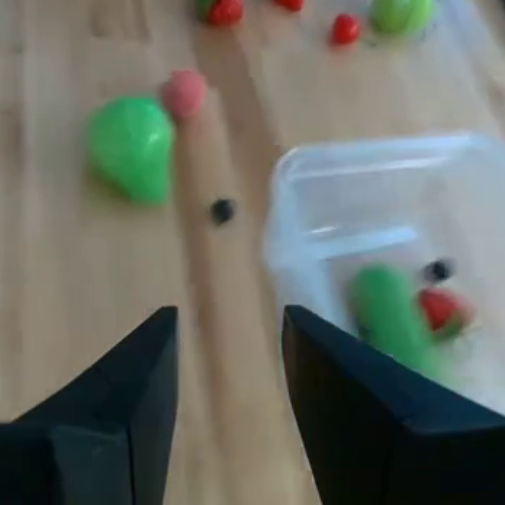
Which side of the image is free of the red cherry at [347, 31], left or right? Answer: left
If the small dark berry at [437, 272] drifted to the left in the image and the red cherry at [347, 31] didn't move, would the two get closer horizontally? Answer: yes
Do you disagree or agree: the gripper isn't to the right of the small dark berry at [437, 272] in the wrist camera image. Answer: agree
